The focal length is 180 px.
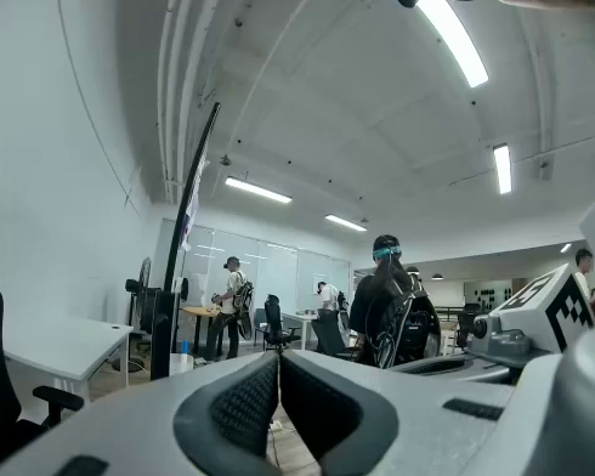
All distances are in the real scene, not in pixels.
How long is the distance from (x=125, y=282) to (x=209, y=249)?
1652 millimetres

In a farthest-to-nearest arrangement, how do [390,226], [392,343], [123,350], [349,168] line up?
1. [390,226]
2. [349,168]
3. [123,350]
4. [392,343]

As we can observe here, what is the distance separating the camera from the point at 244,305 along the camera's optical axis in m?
2.399

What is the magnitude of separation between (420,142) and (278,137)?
8.058 ft

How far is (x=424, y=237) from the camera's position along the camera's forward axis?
449.5cm

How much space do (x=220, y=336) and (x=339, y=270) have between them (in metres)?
3.524

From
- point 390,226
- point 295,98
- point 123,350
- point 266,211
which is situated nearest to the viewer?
point 123,350

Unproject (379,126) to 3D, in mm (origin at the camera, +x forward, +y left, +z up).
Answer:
(2703, -1332, 1796)

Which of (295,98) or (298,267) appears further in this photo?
(298,267)

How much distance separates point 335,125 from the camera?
2.787 m

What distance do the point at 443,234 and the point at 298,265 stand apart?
379.0 centimetres

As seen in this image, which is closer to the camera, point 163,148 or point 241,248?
point 163,148

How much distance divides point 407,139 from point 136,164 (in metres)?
4.250

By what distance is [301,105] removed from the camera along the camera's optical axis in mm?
2460

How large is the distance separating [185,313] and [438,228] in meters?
6.071

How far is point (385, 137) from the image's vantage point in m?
2.889

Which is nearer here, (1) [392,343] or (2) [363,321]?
(1) [392,343]

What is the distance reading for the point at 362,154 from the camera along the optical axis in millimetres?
3332

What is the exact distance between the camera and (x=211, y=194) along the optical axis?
142.71 inches

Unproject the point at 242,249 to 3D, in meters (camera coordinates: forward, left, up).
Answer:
(3.735, 1.157, -0.230)

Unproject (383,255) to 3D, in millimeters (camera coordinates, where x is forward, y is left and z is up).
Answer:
(1116, -539, -101)

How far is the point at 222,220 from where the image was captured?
3670mm

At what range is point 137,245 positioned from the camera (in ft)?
8.574
